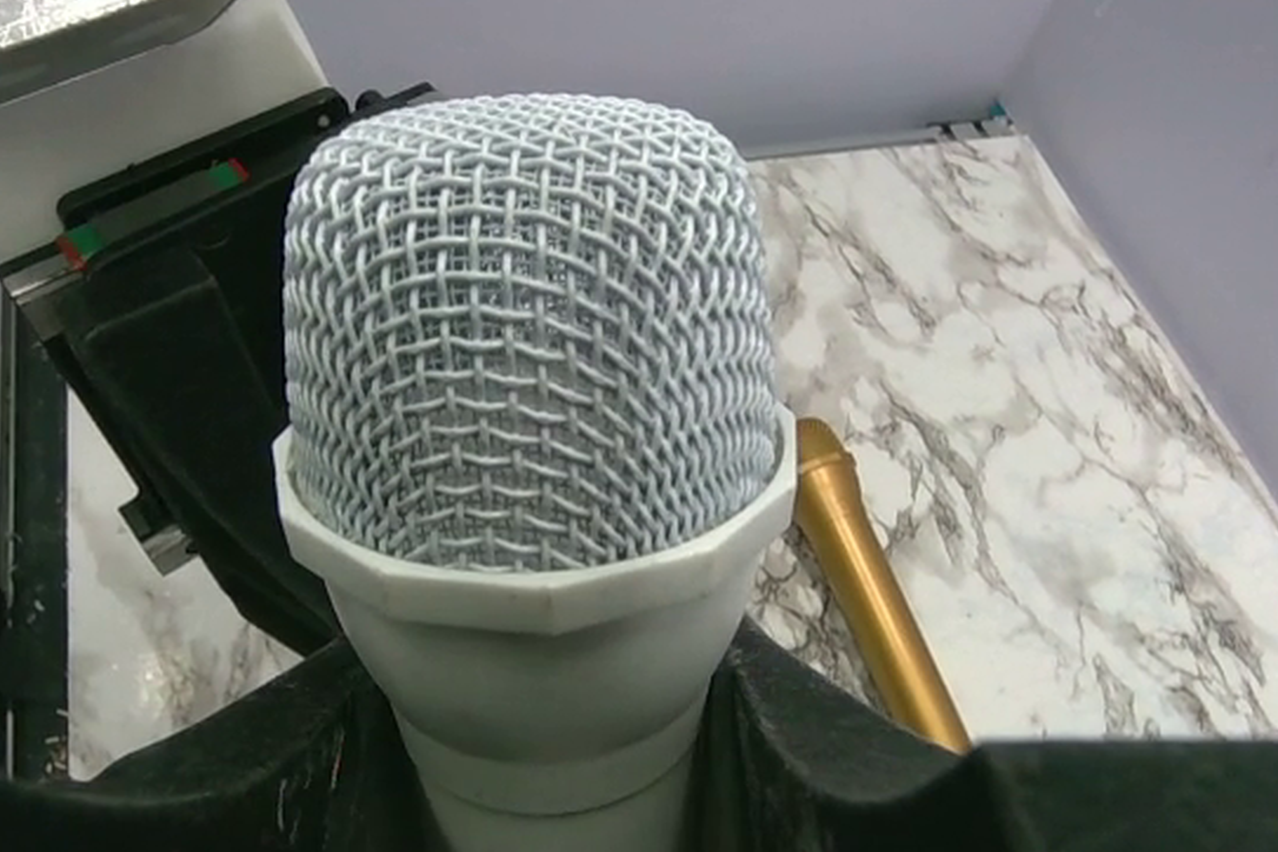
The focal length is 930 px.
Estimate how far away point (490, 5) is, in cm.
56.5
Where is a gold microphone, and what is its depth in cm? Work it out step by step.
Location: (834, 523)
Edge pixels: (839, 603), (896, 579)
Span in pixels = √((896 − 839)² + (603 − 579)²) = 62 px
Physical span ≈ 3.2 cm
Distance = focal length × physical span / span in pixels = 930 × 3.2 / 62 = 48.0 cm
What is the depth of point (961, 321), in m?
0.63
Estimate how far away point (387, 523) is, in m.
0.07
